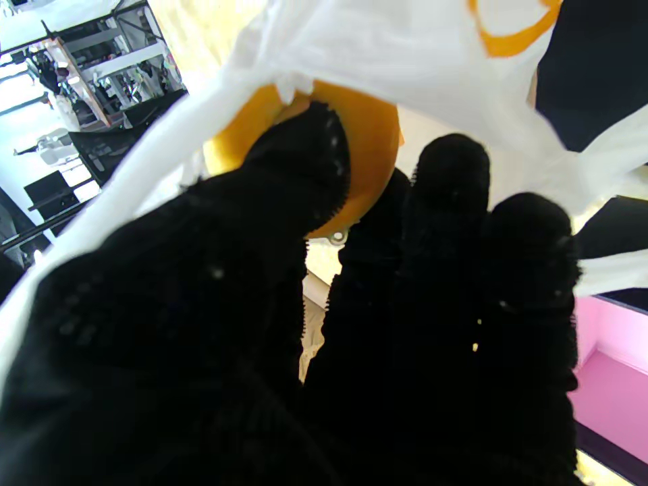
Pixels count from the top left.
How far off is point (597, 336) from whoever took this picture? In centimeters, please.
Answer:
Close to 25.2 centimeters.
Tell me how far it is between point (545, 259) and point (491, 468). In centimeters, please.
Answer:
Looks like 5.0 centimeters.
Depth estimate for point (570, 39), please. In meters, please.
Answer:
I'd estimate 0.155 meters.
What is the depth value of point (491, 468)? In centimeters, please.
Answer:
Estimated at 8.3 centimeters.
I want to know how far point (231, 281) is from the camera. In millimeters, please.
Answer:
Roughly 64 millimeters from the viewpoint.
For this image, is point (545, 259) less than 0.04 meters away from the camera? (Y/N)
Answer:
N
